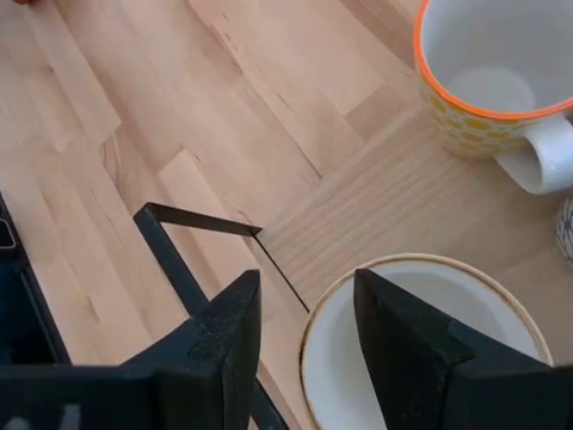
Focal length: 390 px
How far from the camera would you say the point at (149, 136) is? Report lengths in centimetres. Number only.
41.0
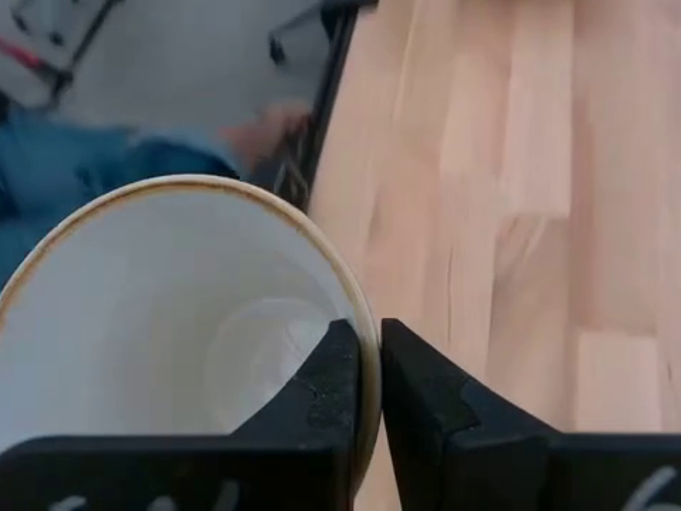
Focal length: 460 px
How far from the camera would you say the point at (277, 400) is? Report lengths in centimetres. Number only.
6.7
